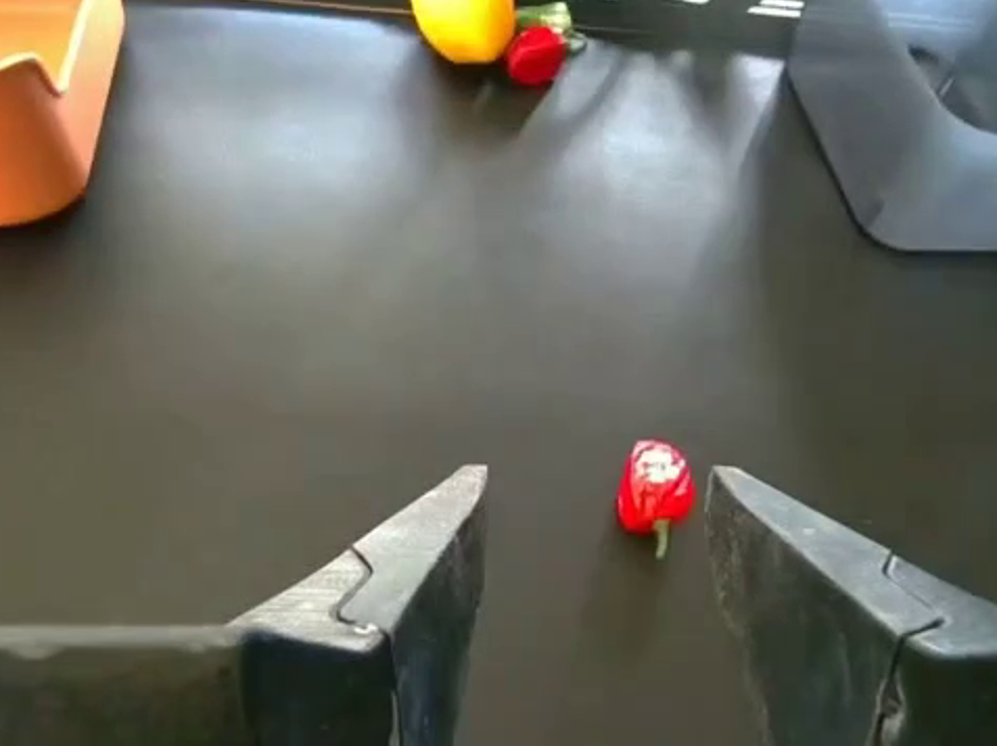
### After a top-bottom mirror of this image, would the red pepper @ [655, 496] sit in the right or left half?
right

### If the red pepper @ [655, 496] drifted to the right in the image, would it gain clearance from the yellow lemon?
yes

